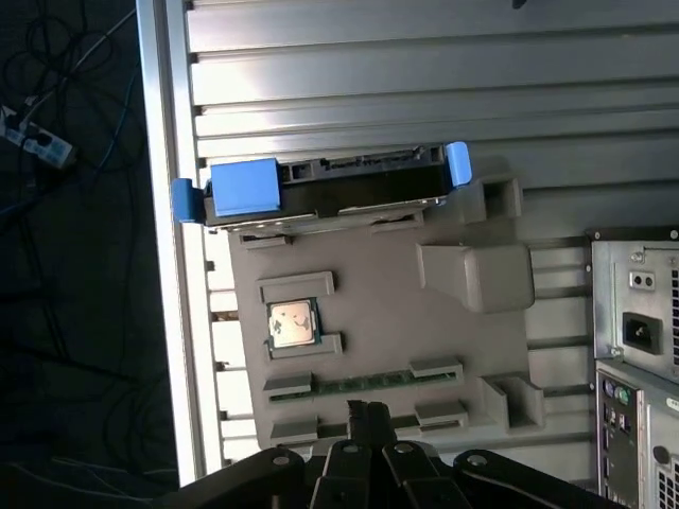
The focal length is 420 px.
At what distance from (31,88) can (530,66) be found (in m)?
1.26

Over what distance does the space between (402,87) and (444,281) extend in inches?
6.24

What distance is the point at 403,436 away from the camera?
320mm

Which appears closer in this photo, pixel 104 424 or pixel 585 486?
pixel 585 486

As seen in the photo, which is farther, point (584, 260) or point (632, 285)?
point (584, 260)

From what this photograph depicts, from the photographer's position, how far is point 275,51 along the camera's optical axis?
1.030 feet

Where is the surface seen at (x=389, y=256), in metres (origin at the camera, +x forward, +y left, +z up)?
(0.316, -0.038, 0.003)

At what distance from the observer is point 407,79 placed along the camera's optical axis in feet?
1.04

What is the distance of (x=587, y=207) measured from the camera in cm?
32.4

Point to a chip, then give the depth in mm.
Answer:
(292, 323), 309 mm

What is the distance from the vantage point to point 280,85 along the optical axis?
31.6 centimetres

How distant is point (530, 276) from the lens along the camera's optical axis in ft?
0.59

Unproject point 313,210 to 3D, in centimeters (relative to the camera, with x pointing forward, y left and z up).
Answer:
(16.8, 1.0, 2.0)

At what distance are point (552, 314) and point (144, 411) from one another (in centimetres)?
113.7

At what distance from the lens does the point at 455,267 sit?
20.0cm

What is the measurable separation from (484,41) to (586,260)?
0.19 metres

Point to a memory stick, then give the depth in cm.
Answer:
(362, 384), 30.9 cm

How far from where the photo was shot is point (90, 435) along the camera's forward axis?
114.3 centimetres

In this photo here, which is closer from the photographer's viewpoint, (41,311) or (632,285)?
(632,285)

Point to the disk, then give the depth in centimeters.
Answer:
[350,178], 16.7 centimeters
